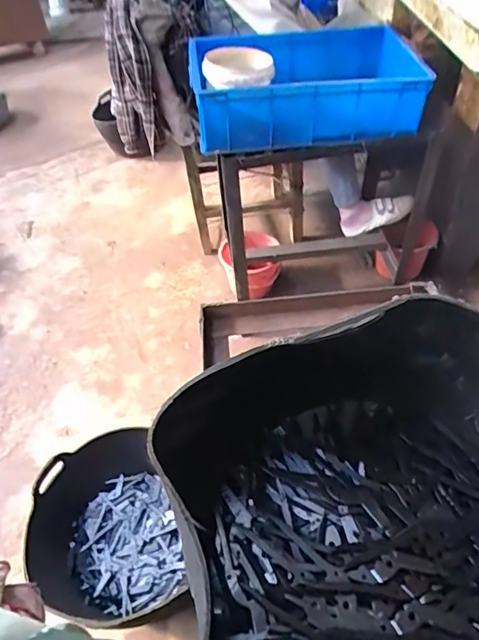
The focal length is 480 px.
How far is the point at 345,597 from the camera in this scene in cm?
42.2

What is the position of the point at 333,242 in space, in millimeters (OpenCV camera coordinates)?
(326, -267, 1675)

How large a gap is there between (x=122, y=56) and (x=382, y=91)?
0.74 m

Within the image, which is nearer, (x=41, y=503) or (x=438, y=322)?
(x=438, y=322)

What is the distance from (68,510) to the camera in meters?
1.18

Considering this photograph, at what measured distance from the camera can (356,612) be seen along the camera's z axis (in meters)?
0.42

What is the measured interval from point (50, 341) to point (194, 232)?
2.590 ft

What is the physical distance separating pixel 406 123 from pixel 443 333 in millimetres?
798

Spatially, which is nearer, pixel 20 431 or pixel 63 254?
pixel 20 431

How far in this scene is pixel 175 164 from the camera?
269.9 centimetres

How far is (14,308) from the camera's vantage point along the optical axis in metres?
1.96

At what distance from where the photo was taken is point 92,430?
1.44 meters

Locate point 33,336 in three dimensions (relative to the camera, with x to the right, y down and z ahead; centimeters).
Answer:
(-76.0, 6.0, 179.3)

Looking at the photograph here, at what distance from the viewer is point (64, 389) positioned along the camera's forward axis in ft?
5.08

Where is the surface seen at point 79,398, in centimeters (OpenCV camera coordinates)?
(-50.7, 24.8, 153.3)

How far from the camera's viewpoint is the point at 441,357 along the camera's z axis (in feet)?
1.73

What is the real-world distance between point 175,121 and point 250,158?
498 mm

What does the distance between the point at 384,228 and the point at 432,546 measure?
1328 mm

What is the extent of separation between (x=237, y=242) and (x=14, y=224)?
1.56 metres

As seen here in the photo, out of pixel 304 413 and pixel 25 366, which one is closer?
pixel 304 413

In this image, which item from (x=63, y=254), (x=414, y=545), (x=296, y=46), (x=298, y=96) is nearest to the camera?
(x=414, y=545)

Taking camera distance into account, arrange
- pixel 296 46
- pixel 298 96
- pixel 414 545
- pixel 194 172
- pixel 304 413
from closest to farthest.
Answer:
pixel 414 545 < pixel 304 413 < pixel 298 96 < pixel 296 46 < pixel 194 172

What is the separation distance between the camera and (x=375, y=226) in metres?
1.67
